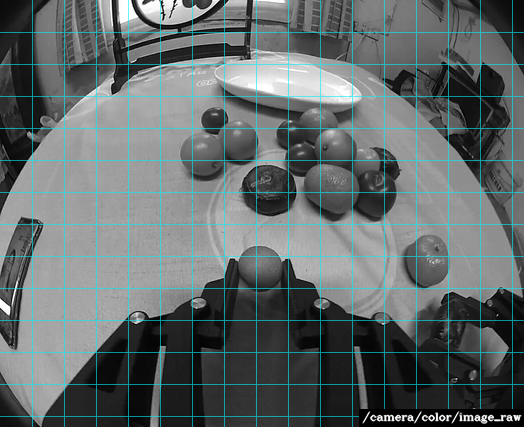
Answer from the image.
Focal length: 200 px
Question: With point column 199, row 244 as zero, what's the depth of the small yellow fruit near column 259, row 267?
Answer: Roughly -3.0cm.

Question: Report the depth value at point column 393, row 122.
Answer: Roughly 28.5cm.

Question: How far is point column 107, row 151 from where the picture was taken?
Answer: Roughly 19.2cm.

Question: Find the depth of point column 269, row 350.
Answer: Roughly 10.0cm.

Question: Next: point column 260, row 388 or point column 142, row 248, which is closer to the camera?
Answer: Point column 260, row 388.

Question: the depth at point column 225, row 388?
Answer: Roughly 8.4cm.

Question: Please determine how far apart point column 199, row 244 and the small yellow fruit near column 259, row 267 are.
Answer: Roughly 5.2cm.

